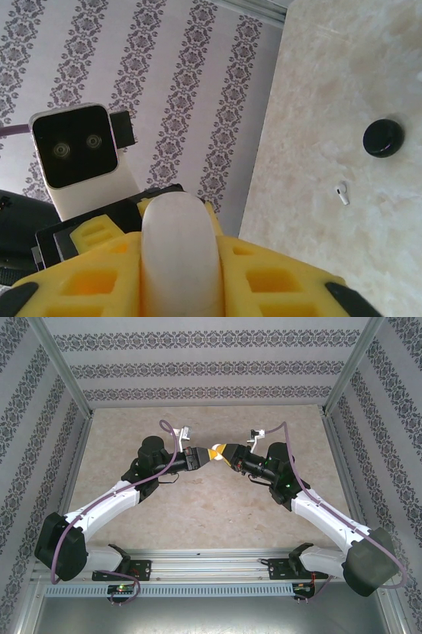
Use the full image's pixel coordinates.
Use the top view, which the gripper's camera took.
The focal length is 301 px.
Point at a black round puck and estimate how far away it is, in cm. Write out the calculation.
Position in the image: (382, 138)
Opposite edges: (368, 153), (398, 123)
Span in the image = sqrt((398 - 368)^2 + (153 - 123)^2) = 42 px
True span ≈ 4.9 cm
Distance = focal length * true span / span in the image = 301 * 4.9 / 42 = 35.1 cm
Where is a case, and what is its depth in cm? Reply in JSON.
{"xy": [177, 252], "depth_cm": 7.3}
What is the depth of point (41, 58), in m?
0.697
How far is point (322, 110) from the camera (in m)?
0.526
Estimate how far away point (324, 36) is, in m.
0.575
